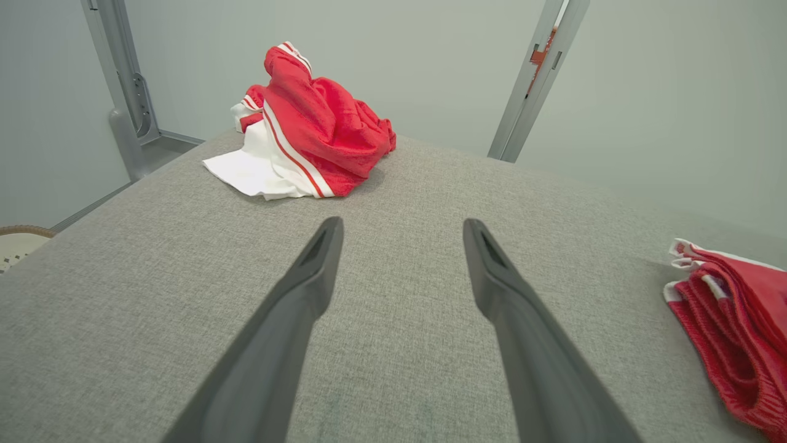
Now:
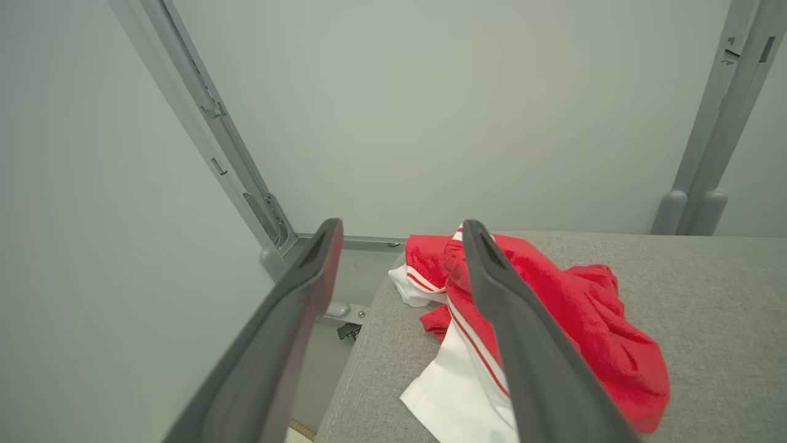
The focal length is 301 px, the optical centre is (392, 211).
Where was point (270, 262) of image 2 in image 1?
[120, 127]
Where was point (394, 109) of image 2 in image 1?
[289, 20]
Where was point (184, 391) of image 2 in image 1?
out of view
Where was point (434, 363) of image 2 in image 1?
[241, 150]
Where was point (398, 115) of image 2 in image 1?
[292, 28]
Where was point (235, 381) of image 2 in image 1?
on the gripper
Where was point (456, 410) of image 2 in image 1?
[245, 171]
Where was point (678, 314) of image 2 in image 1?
[424, 162]
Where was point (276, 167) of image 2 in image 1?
[155, 48]
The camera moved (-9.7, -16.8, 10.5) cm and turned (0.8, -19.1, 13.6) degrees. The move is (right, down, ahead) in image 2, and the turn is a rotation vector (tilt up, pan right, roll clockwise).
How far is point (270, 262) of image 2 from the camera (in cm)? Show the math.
In image 1: (120, 127)
Lens distortion: too large to triangulate
Estimated depth ≈ 65.7 cm
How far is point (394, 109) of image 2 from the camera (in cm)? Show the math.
In image 1: (289, 20)
Lens distortion: small
With the camera's turn undone = (289, 20) rotated by (-0.8, 19.1, -13.6) degrees = (355, 55)
Shift in y = 55 - 109 = -54 px
Pixels from centre = 55 - 211 = -156 px
Depth = (focal length · move down - pixels from centre · move ahead) / shift = (301 · (-16.8) - (-156) · 10.5) / (-54) = (-5056.8 - (-1638)) / (-54) = -3418.8 / (-54) = 63.3 cm
